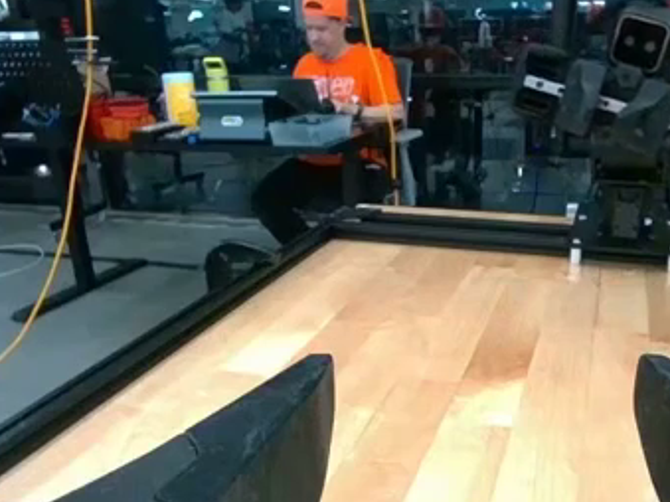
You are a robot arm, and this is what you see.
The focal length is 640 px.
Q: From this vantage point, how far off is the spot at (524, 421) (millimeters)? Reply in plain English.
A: The spot at (524, 421) appears at a camera distance of 421 millimeters.
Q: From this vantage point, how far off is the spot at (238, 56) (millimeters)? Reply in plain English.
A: The spot at (238, 56) appears at a camera distance of 4001 millimeters.
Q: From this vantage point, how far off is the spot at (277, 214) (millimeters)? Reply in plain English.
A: The spot at (277, 214) appears at a camera distance of 3052 millimeters.
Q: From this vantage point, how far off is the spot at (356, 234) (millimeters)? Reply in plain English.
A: The spot at (356, 234) appears at a camera distance of 855 millimeters.
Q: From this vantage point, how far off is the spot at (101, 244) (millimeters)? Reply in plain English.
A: The spot at (101, 244) appears at a camera distance of 3987 millimeters.
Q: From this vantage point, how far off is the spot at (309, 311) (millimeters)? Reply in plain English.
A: The spot at (309, 311) appears at a camera distance of 635 millimeters.
